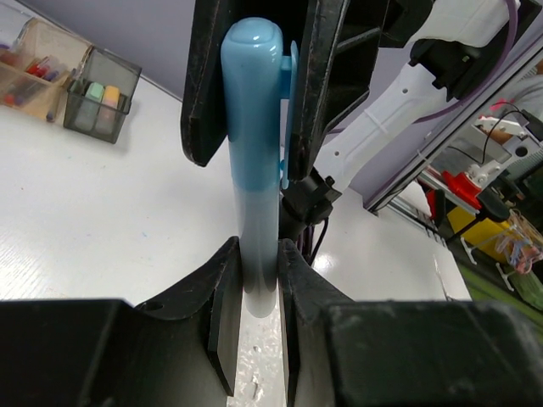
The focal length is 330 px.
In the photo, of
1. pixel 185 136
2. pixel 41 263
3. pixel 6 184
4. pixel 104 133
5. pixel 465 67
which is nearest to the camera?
pixel 185 136

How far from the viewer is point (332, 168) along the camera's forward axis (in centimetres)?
47.3

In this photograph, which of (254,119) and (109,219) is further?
(109,219)

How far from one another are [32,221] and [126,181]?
136mm

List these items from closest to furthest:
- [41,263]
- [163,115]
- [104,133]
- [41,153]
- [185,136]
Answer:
[185,136] < [41,263] < [41,153] < [104,133] < [163,115]

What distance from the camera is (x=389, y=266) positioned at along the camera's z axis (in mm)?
719

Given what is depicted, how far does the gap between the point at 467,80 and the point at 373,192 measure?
18.32 inches

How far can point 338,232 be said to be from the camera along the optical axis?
0.697m

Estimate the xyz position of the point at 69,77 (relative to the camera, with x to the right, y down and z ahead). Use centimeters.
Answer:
(-32.7, -20.9, 52.6)

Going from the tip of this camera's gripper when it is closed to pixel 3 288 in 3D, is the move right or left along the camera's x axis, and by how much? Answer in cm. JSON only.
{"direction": "left", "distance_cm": 24.5}

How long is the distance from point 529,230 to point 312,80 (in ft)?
15.215

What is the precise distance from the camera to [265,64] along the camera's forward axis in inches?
2.93

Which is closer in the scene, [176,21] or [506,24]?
[506,24]

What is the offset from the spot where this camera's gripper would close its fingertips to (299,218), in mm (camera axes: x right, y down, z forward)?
(46, -1, 365)

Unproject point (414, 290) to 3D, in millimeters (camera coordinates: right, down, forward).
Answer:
(302, 177, 711)

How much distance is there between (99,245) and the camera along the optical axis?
38.6cm

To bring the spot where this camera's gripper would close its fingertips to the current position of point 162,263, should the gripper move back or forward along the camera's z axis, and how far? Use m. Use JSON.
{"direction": "forward", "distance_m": 0.268}

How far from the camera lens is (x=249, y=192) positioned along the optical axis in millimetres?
100

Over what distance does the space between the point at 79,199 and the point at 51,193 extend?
0.030m

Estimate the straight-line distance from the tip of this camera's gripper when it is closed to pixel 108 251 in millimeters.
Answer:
306

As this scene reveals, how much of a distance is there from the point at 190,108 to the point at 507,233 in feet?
13.795

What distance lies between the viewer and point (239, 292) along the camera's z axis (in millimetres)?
86

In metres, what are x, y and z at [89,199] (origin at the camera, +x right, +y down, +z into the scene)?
(-0.234, -0.011, 0.419)

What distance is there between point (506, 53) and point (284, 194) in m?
0.328

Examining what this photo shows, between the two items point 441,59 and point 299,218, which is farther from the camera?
point 299,218

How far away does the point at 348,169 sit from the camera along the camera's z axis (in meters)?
0.470

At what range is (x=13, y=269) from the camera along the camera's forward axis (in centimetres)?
31.9
